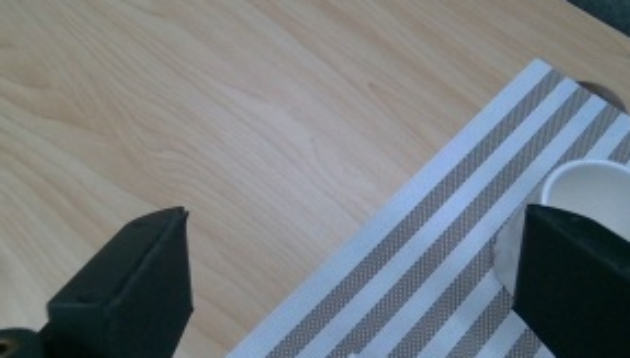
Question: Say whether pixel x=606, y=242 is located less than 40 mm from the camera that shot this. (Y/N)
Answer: N

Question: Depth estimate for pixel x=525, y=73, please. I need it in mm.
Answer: 352

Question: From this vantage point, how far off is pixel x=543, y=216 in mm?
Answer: 91

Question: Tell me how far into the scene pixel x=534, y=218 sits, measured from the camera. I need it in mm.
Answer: 92

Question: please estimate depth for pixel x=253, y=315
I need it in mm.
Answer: 256

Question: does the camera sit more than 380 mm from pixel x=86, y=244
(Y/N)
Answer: N

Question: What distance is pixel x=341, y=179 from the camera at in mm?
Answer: 301

